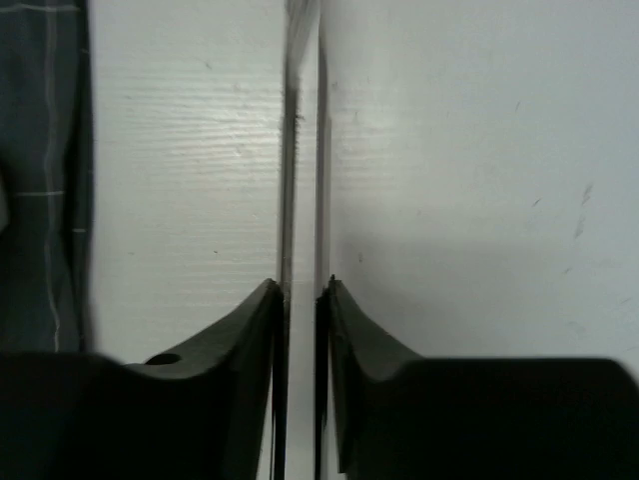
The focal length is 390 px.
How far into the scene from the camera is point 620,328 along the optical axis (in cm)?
18.2

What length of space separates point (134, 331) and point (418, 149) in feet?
0.55

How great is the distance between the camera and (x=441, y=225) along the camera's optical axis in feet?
0.60

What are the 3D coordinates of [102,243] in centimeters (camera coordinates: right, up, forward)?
(-10.9, 0.1, 19.5)

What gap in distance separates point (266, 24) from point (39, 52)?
10.9cm

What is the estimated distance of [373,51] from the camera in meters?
0.18

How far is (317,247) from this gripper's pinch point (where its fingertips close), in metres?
0.04

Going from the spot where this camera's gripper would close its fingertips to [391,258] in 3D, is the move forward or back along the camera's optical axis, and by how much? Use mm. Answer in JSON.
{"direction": "forward", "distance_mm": 36}

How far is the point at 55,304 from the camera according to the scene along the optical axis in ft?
0.64

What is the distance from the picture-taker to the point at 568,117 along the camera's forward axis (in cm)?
17.4

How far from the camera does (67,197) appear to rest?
0.624 feet

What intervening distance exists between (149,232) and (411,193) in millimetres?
129

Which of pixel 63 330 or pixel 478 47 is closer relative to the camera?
pixel 478 47

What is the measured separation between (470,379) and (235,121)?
0.17 metres

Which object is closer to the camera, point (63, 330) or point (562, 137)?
point (562, 137)

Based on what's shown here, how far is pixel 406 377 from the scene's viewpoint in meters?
0.04

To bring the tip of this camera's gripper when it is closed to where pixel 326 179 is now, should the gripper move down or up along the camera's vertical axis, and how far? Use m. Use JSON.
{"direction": "up", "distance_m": 0.048}

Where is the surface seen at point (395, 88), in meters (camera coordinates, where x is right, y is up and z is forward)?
(0.034, 0.071, 0.177)

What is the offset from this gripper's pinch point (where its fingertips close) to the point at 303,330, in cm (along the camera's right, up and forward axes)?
(-0.2, -2.5, 4.3)

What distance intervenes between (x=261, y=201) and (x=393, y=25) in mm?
100

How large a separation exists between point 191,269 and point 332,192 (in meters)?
0.08

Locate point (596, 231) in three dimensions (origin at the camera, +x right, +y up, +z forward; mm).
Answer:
(128, 7, 179)

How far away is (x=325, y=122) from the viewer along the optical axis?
0.18m

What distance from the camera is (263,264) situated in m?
0.19
